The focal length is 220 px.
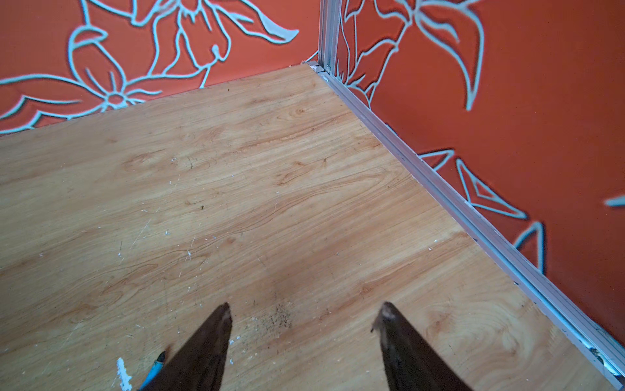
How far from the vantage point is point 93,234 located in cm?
26.4

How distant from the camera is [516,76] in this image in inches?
9.63

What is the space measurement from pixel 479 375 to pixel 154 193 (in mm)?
398

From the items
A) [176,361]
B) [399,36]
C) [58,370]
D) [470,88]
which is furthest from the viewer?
[399,36]

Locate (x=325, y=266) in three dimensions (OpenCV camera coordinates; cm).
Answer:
(2.2, 7.9, 24.2)

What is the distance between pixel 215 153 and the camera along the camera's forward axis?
1.119 ft

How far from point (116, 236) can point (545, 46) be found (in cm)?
50.4

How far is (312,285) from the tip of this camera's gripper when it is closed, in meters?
0.143

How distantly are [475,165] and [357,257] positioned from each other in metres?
0.226

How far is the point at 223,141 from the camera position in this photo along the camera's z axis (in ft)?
1.170

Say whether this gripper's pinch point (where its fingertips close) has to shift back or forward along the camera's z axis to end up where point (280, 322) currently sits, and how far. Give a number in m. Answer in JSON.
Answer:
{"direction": "forward", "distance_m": 0.117}

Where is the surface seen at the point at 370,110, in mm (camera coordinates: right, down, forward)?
(144, -161, 481)

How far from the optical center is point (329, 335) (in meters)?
0.205

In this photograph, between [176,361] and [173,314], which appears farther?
[173,314]

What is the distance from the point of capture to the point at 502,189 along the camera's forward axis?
0.296 m

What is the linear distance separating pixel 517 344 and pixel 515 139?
0.209m

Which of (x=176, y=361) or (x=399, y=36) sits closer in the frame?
(x=176, y=361)

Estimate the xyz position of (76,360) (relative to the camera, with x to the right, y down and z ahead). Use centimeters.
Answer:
(-20.3, 14.3, 19.4)

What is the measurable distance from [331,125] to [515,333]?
0.327 m

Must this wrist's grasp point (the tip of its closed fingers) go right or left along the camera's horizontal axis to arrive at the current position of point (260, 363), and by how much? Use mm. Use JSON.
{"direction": "left", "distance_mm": 38}

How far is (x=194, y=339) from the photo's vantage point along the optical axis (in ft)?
0.238

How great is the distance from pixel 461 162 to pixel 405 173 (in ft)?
0.317

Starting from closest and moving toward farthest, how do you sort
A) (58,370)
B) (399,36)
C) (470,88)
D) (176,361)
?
(176,361) < (58,370) < (470,88) < (399,36)

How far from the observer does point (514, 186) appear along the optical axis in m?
0.281

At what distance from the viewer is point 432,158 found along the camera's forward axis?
37.8 cm

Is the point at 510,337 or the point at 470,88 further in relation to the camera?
the point at 470,88

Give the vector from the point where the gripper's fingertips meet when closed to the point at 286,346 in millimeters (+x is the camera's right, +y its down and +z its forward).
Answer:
(-16, 84, 106)
